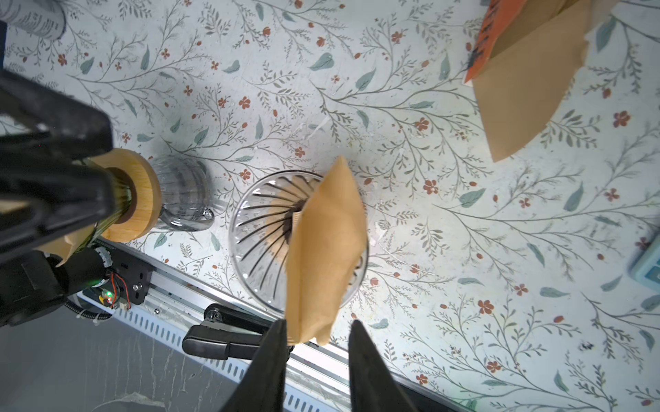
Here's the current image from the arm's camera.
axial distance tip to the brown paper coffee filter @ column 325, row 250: 4.8 cm
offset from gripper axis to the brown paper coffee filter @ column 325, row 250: 0.6 cm right / 0.2 cm up
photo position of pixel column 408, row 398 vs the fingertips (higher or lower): lower
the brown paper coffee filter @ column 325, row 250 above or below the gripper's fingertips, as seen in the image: above
